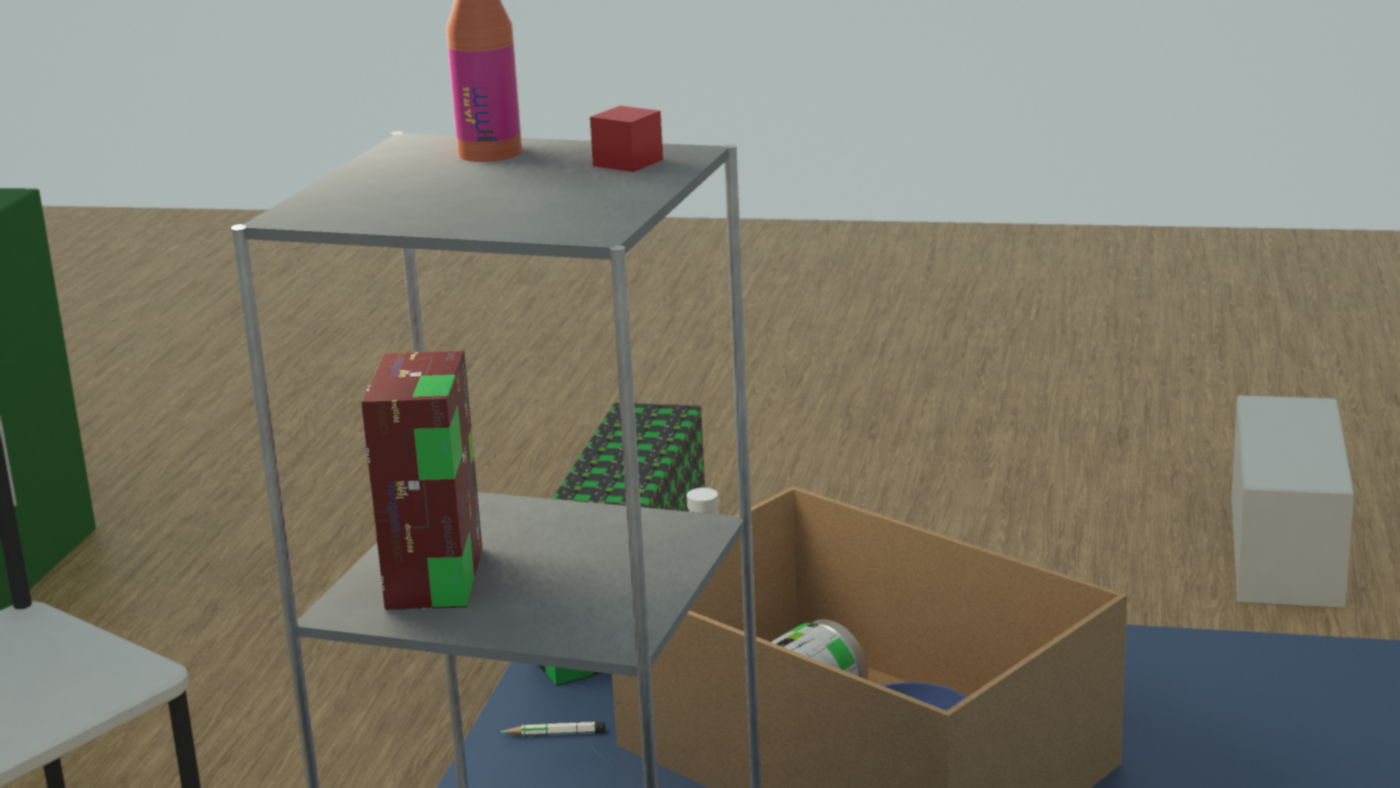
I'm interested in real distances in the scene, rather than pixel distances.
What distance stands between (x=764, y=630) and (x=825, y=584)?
0.076 m

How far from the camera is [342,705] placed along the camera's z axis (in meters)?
3.874

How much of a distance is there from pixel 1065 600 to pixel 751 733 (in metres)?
0.324

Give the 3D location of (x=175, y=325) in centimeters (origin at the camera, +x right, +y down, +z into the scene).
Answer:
(-147.6, -19.3, 590.2)

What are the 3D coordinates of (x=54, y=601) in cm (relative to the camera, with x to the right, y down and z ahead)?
(-133.2, 42.8, 432.6)

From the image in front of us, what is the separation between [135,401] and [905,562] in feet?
12.349

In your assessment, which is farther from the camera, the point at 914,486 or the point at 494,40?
the point at 914,486

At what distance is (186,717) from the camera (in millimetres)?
3079

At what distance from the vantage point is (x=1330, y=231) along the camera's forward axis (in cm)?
622.1

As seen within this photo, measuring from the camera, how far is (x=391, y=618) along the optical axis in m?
1.532

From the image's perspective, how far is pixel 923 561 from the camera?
1964 millimetres

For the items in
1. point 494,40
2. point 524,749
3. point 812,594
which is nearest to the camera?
point 494,40

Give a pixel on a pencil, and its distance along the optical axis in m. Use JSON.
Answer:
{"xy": [557, 729], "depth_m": 1.966}

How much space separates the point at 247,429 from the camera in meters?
5.155

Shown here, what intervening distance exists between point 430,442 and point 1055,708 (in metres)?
0.609

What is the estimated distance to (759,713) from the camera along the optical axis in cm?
179.7

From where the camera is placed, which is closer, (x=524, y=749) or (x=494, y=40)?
(x=494, y=40)

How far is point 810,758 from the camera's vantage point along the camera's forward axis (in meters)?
1.770
